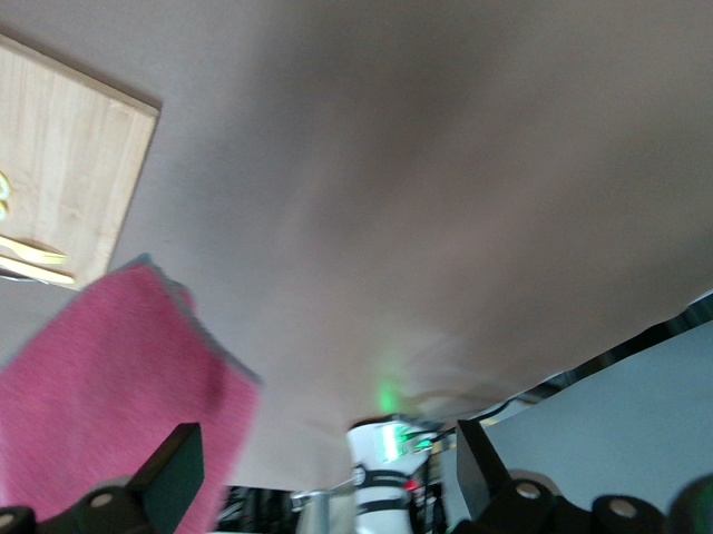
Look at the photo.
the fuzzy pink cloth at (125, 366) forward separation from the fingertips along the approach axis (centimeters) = 4.0
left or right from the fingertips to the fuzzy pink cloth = left
